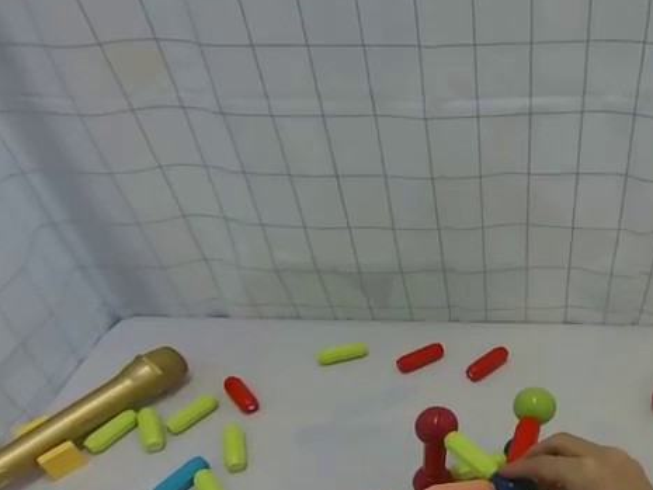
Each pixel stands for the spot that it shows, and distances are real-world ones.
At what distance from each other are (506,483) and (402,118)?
344mm

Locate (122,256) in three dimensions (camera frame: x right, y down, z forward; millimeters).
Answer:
(-209, 17, 795)

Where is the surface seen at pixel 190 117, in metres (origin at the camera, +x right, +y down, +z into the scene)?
(-0.113, -0.122, 0.655)

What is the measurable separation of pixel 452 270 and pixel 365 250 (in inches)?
3.65

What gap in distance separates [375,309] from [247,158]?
229 millimetres

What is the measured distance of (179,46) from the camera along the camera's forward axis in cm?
61.2

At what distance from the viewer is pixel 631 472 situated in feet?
1.205

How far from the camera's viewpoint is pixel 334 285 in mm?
747

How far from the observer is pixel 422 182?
627 mm

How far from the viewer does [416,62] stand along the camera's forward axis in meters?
0.558

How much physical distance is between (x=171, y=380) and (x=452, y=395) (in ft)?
0.935

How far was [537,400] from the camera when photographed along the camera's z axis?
1.640 ft

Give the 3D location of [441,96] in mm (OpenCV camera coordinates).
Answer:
(95, -137, 570)

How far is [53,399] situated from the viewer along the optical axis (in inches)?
30.31

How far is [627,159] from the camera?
566mm

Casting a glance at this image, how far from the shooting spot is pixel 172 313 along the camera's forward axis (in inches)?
32.98
